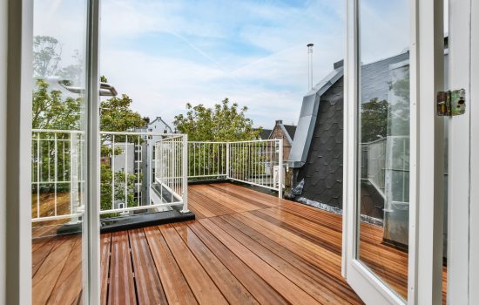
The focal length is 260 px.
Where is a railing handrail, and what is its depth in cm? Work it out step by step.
Position in the image: (139, 133)
Edges: (99, 132), (180, 134)
Apparent span = √((180 - 99)² + (134 - 132)²) = 81 px
Physical span ≈ 89.0 cm
Distance = focal length × physical span / apparent span = 260 × 89.0 / 81 = 285.7 cm
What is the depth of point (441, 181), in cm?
133.7
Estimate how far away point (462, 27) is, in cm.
132.1
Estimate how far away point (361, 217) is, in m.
1.791
